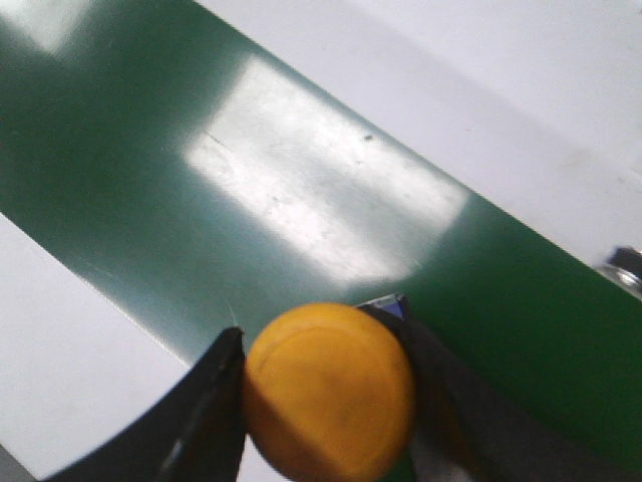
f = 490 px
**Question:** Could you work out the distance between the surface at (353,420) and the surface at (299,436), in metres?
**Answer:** Roughly 0.010 metres.

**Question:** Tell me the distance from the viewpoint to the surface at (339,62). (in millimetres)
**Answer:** About 315 millimetres from the camera.

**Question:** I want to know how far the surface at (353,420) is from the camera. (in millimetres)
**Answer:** It's 89 millimetres away.

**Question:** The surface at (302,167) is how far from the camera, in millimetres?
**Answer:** It's roughly 237 millimetres from the lens.

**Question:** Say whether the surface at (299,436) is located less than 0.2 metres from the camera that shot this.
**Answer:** Yep.

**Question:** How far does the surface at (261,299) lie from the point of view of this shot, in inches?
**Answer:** It's 9.2 inches away.

